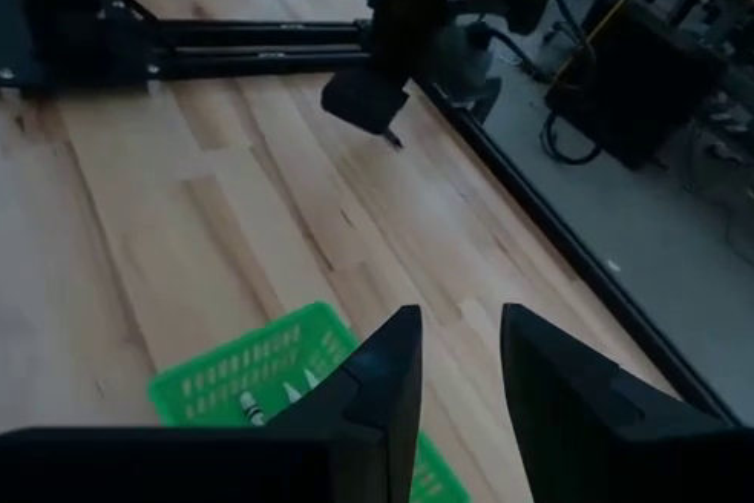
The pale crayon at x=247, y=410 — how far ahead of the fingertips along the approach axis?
0.159 m
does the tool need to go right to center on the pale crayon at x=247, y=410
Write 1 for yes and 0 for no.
0
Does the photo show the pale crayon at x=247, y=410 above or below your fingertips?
below
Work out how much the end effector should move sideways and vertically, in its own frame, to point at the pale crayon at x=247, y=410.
left by 0.117 m; down by 0.156 m
